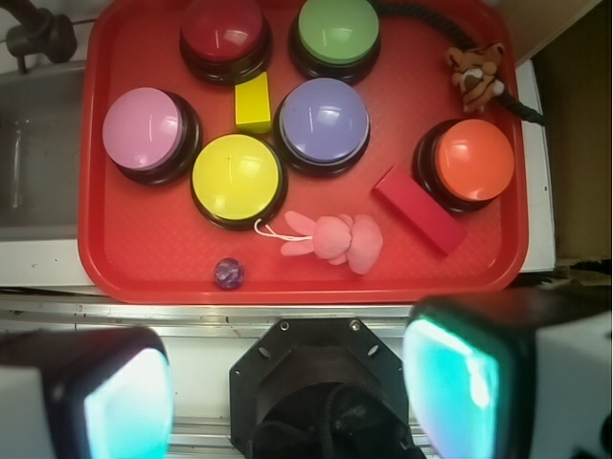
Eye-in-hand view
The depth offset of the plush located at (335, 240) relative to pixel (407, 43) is -4.6 centimeters.
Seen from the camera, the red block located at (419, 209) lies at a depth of 27.6 centimeters.
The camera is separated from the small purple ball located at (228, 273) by 26.6 centimeters.
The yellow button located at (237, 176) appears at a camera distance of 25.1 centimeters.
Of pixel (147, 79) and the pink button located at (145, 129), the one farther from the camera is pixel (147, 79).
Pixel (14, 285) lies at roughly 27.9 centimeters from the camera.
